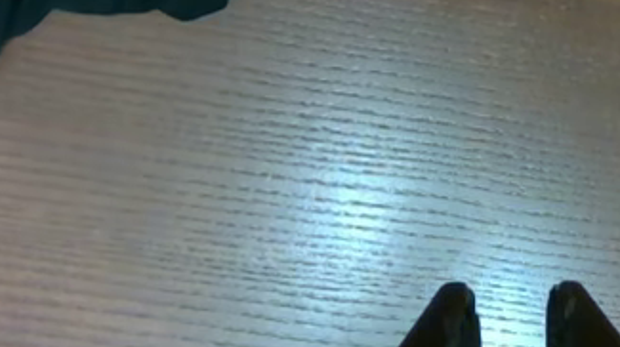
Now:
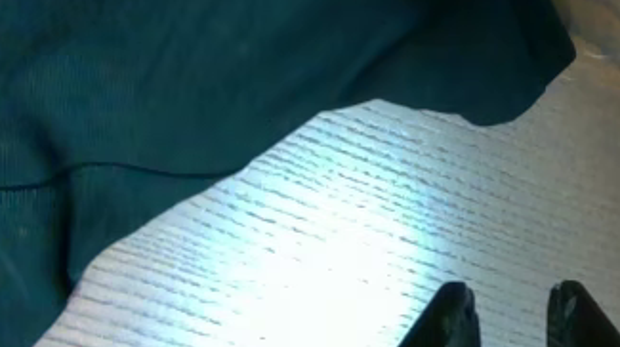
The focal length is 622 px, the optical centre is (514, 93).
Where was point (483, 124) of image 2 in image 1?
[191, 18]
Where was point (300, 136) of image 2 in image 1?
[9, 70]
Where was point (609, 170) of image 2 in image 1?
[362, 44]
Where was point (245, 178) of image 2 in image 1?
out of view
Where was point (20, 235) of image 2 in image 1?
out of view
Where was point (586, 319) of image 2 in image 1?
on the gripper
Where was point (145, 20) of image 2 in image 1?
out of view
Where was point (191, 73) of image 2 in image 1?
out of view
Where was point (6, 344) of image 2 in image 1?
out of view
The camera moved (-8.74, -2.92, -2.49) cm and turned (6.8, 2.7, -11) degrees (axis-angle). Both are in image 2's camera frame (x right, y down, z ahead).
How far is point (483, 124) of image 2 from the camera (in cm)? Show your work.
Same point in image 1: (191, 18)
Lens distortion: small
Without the rotation = (191, 18) rotated by (-6.8, -2.7, 11) degrees = (171, 27)
Parallax in x = 171 - 483 = -312 px
Pixels from centre = 171 - 514 = -343 px
Depth = (focal length * move right - pixels from centre * move ahead) / parallax = (622 * (-8.74) - (-343) * (-2.49)) / (-312) = (-5436.28 - 854.07) / (-312) = -6290.35 / (-312) = 20.2 cm
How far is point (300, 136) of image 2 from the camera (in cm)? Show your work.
Same point in image 1: (9, 70)
Lens distortion: too large to triangulate
Depth by eye ~ 20.2 cm
